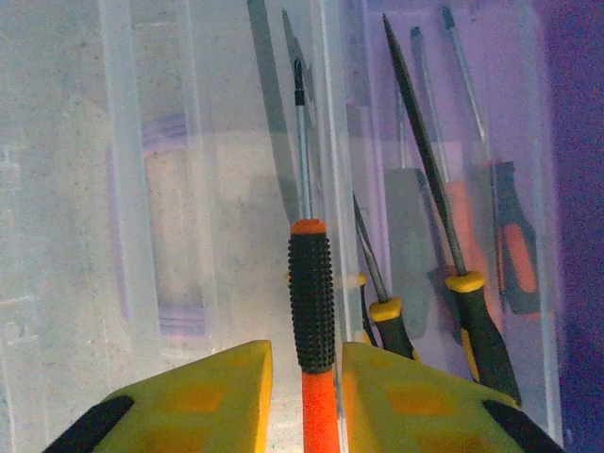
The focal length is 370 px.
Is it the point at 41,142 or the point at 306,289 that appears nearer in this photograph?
the point at 306,289

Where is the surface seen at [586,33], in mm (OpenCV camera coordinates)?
(165, -112, 211)

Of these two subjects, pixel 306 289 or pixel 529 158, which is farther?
pixel 529 158

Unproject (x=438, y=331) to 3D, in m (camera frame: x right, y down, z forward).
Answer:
(0.089, 0.069, 0.240)

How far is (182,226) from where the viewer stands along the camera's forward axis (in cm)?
22.3

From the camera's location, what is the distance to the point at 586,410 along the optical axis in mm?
208

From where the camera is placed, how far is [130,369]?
8.74 inches

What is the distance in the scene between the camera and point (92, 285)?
0.718 feet

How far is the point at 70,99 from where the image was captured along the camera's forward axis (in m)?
0.215

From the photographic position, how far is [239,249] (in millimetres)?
227

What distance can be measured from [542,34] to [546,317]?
0.189 m

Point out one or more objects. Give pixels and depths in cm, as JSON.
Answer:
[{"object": "open purple case", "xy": [557, 237], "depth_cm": 24.4}, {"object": "black-and-orange screwdriver", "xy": [310, 302], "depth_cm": 10.2}]

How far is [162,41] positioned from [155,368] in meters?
0.198

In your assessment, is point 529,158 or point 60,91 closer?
point 60,91

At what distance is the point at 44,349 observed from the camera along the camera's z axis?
21.7cm

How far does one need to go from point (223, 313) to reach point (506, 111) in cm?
22.6

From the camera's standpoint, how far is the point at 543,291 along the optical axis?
0.811ft

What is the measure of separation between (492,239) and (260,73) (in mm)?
174
